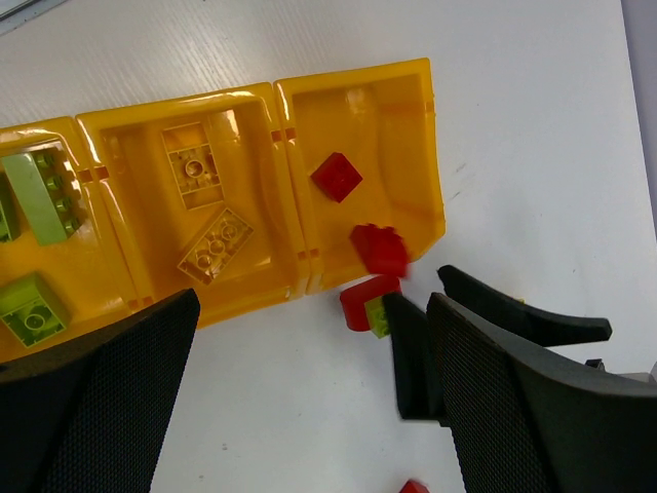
deeper object, the surface at (260, 131) vs the surface at (546, 84): The surface at (546, 84)
far object the surface at (563, 319) vs the surface at (642, 253): The surface at (642, 253)
deeper of the surface at (426, 388) and the surface at (375, 446): The surface at (375, 446)
camera depth of the surface at (585, 151): 46.9 cm
estimated 3D distance, the surface at (260, 131) to the surface at (642, 253): 56.5 cm
line length the surface at (546, 84) to the surface at (426, 388): 36.2 cm
